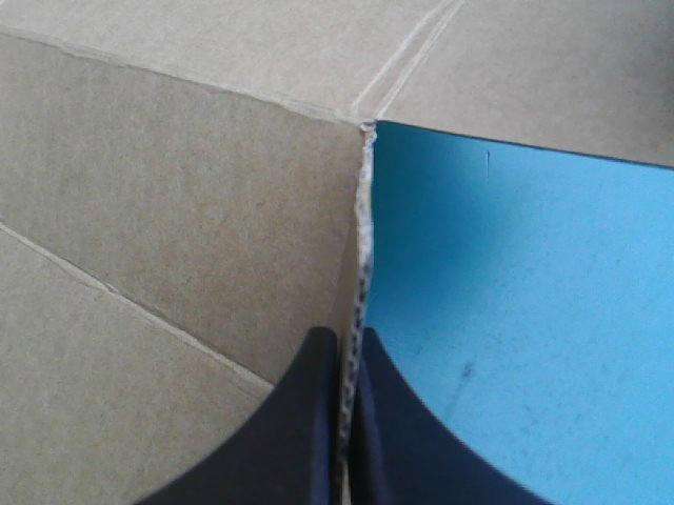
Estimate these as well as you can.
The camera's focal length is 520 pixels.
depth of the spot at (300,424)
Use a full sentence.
In camera coordinates, the spot at (300,424) has a depth of 79 mm.

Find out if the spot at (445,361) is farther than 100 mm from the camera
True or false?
True.

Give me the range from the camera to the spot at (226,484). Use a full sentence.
Seen from the camera, the spot at (226,484) lies at a depth of 62 mm.

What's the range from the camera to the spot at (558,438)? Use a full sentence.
The spot at (558,438) has a depth from the camera of 311 mm.

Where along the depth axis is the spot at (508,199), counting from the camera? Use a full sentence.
In this image, the depth of the spot at (508,199) is roughly 353 mm.

